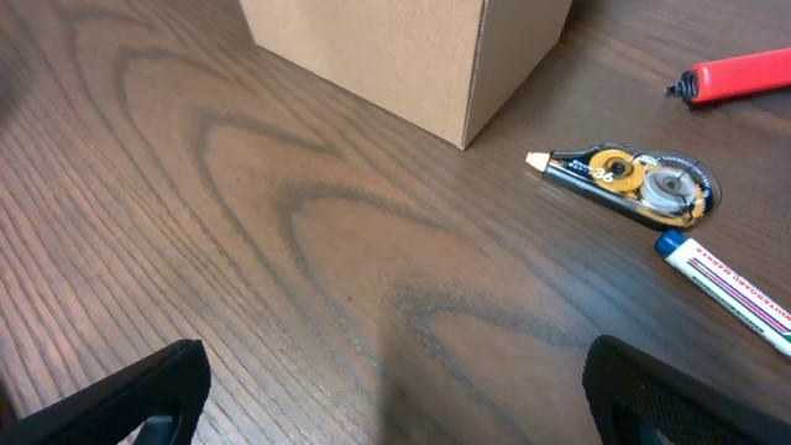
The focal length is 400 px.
Question: Distance from the jaw tips to the blue-capped marker located at <739, 297> along the approach axis? Roughly is fine. Don't use digits.
Answer: Eight centimetres.

Question: To get my fingers lined up with the blue-capped marker located at <739, 297>, which way and how far do I move sideways? Roughly is fine. Don't use digits.
Answer: Right: sixteen centimetres.

